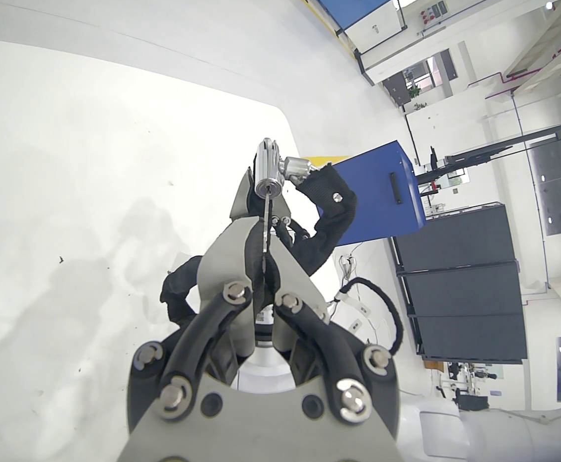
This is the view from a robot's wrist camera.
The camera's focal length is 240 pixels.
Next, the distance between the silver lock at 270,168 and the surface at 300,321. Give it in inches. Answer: About 4.3 inches, straight-line.
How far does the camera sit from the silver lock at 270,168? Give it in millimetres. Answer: About 162 millimetres.
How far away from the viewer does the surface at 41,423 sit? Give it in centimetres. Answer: Looks like 17.0 centimetres.
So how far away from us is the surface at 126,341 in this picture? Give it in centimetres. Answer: I'd say 24.7 centimetres.
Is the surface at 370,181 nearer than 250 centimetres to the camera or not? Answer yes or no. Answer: Yes
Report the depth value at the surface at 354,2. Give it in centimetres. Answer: The surface at 354,2 sits about 373.5 centimetres away.
